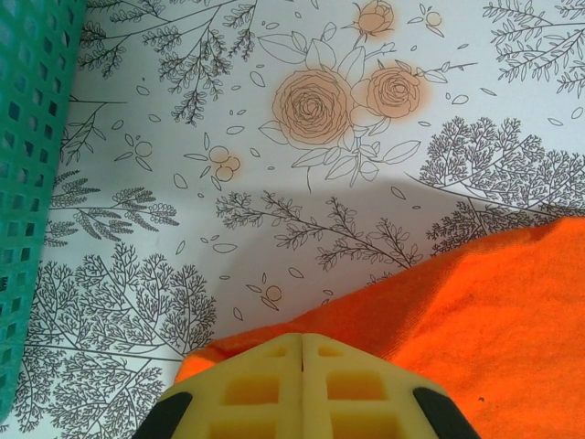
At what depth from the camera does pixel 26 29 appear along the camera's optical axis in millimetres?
127

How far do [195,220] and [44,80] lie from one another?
0.08 metres

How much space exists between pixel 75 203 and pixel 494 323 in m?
0.21

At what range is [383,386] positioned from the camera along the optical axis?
0.217 feet

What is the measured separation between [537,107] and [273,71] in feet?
0.44

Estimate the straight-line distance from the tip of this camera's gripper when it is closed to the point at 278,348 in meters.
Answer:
0.01

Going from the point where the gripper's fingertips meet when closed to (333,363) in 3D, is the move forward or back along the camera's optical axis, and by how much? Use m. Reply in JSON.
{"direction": "back", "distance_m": 0.020}

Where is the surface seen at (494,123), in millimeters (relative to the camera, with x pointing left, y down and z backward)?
(-100, -48, -177)

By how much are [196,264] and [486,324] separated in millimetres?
141

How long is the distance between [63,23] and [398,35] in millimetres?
156

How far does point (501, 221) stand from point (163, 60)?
0.19 meters

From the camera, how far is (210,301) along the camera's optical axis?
170mm

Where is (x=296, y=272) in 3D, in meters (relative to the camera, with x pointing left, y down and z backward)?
(0.000, 0.025, -0.171)

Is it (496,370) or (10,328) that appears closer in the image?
(10,328)

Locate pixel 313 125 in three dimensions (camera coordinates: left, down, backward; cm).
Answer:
(-0.9, -4.7, -17.6)

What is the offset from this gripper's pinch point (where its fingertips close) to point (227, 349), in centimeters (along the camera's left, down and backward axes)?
(3.3, 2.5, -7.0)

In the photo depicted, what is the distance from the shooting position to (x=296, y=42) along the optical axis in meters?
0.18

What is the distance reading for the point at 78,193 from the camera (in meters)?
0.17

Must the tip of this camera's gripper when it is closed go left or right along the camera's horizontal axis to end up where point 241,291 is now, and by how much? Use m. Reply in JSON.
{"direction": "left", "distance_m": 0.028}

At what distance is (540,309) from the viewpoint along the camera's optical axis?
0.17 m

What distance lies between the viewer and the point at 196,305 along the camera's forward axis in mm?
169

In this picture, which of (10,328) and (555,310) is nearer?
(10,328)

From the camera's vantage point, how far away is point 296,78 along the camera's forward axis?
17.7 cm

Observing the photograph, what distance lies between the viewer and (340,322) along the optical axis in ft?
0.54
